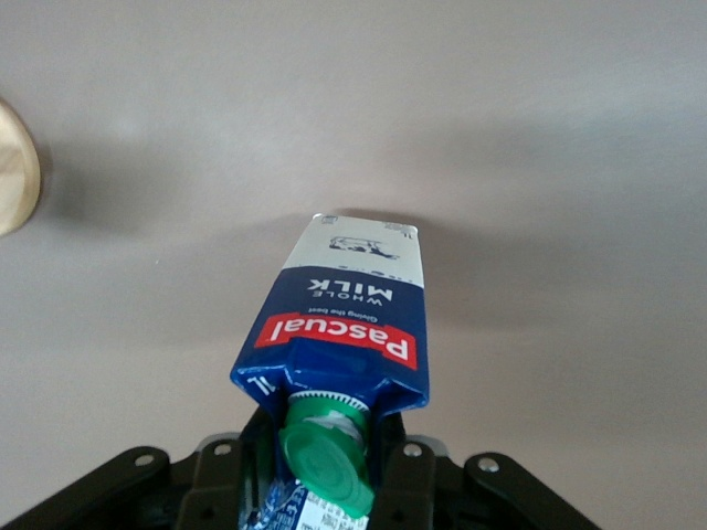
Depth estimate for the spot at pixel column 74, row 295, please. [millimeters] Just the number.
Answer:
385
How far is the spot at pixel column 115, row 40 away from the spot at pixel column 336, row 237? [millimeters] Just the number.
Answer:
243
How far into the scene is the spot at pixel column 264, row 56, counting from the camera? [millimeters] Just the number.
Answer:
321
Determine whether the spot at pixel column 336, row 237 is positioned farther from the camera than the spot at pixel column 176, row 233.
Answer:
no
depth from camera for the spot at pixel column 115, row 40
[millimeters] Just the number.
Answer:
323
